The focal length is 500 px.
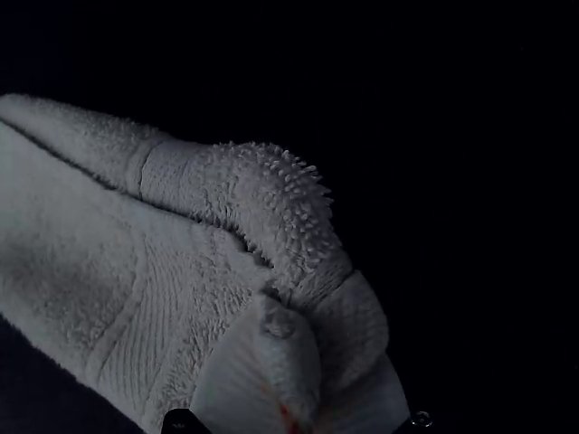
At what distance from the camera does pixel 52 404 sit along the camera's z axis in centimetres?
22.2

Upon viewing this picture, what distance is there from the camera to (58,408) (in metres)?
0.221

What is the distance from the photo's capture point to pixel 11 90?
0.750 feet
